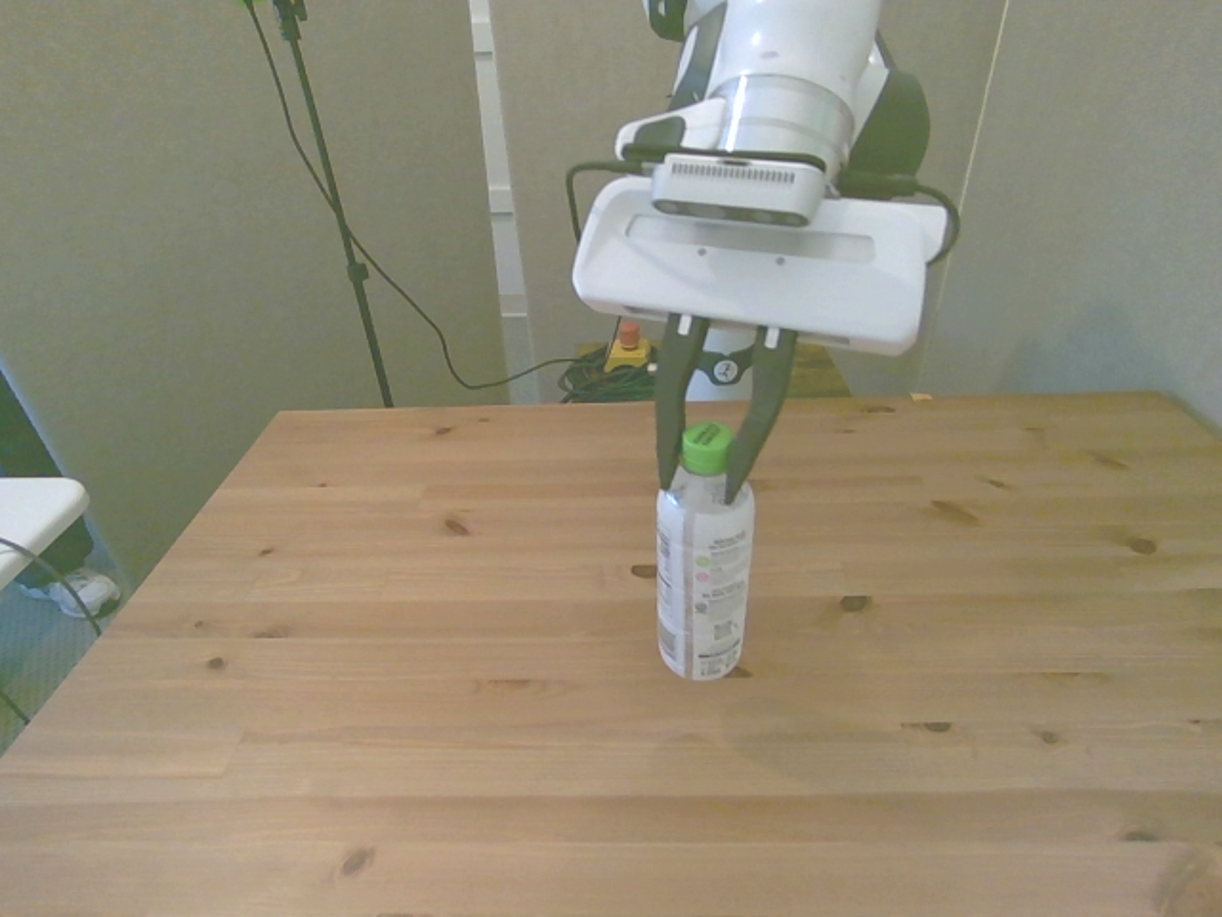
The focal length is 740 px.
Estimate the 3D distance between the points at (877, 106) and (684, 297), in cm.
20.4
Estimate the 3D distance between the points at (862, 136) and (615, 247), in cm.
19.3
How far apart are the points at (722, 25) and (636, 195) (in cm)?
12.3
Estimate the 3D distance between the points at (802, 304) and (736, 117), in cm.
10.7
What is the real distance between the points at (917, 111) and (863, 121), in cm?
3.7
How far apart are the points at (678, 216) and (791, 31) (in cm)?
11.0
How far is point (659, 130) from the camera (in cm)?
42.3
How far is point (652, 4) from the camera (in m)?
0.794
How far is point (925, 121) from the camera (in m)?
0.501
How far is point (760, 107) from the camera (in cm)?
39.3
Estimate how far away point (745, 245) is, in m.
0.413
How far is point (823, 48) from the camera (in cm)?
39.8
